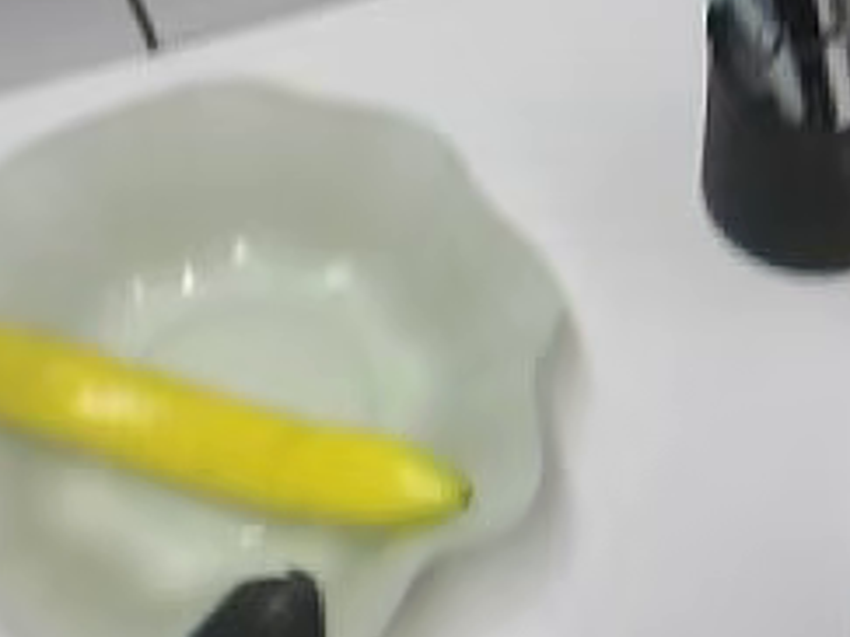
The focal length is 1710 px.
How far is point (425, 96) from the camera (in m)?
0.65
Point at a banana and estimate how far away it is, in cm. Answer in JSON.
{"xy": [176, 432], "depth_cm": 54.2}
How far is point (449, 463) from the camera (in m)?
0.54
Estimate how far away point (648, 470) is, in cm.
56.9
